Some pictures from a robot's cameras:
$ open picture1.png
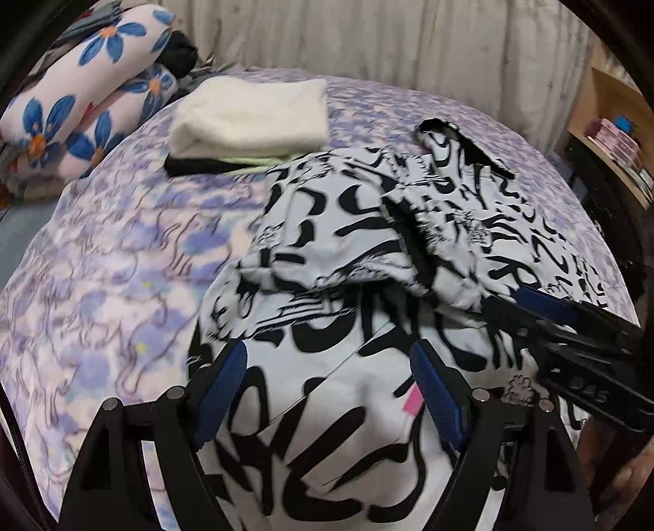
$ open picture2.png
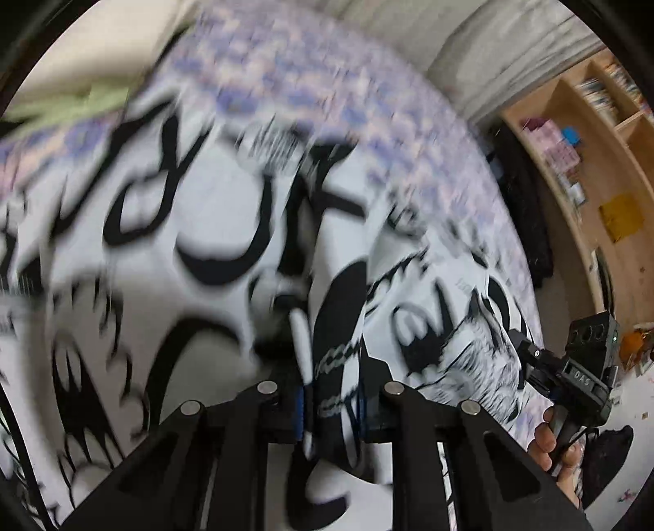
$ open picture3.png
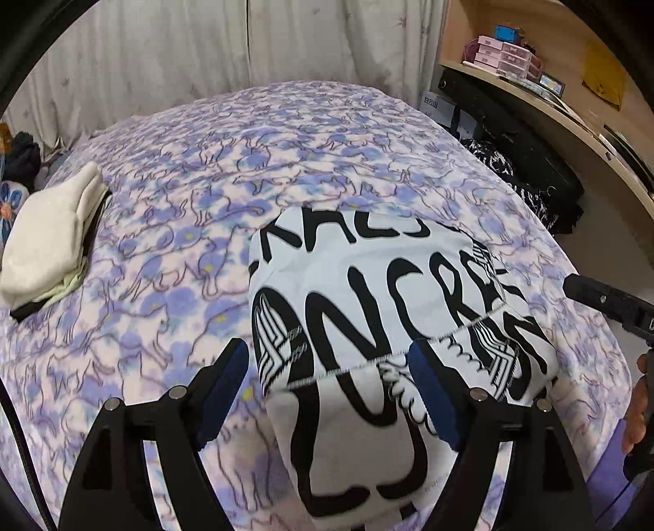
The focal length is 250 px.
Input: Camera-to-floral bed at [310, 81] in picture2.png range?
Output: 27.9 cm
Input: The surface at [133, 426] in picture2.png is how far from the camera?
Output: 7.9 cm
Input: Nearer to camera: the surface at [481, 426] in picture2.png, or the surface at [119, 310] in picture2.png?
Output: The surface at [481, 426] in picture2.png
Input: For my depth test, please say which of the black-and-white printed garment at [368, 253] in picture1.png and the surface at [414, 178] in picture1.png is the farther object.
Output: The surface at [414, 178] in picture1.png
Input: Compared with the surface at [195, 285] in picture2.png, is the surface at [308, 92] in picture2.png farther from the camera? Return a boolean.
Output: True
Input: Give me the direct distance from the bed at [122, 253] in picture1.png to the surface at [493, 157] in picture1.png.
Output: 77.6 cm
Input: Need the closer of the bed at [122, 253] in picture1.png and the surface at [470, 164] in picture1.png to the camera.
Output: The bed at [122, 253] in picture1.png
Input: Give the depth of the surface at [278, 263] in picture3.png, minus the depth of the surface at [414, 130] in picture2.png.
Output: -19.6 cm
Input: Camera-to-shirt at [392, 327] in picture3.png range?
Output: 20.5 cm
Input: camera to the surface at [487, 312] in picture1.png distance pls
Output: 13.8 cm
